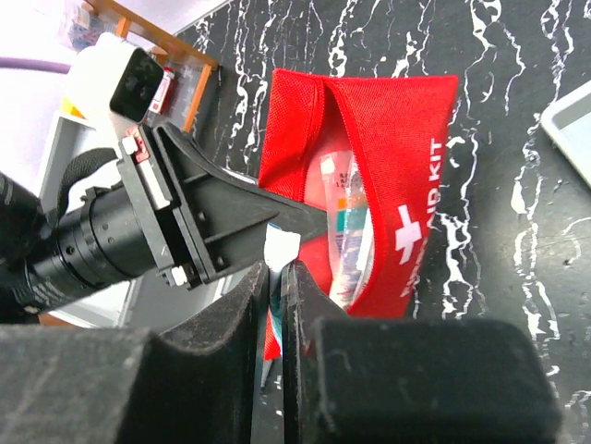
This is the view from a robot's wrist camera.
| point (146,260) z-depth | 22.6cm |
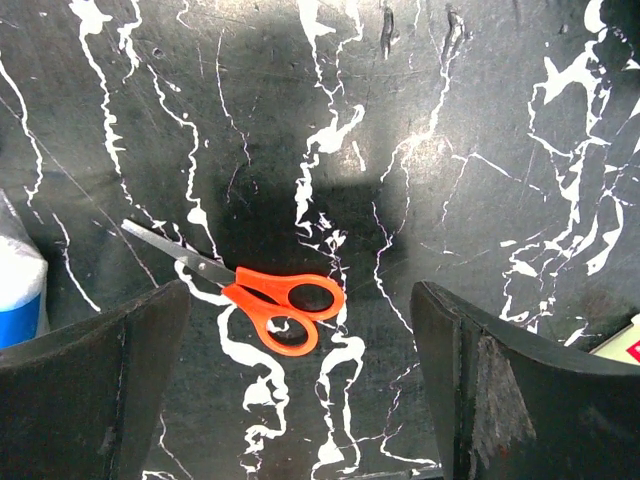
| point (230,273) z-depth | 15.8cm |
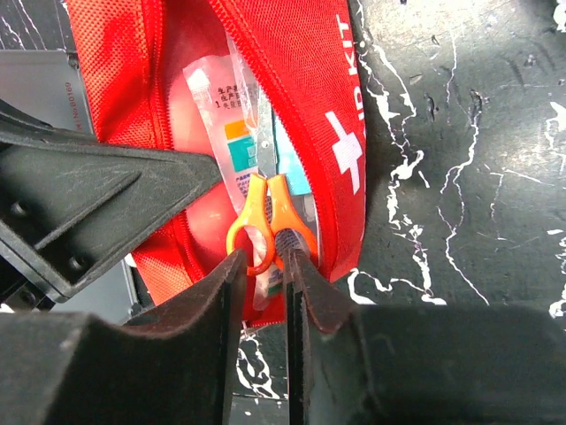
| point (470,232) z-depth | 20.6cm |
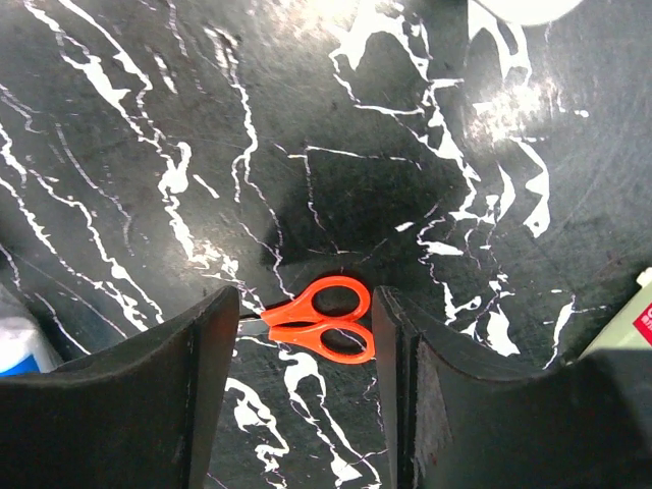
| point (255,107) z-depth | 13.2cm |
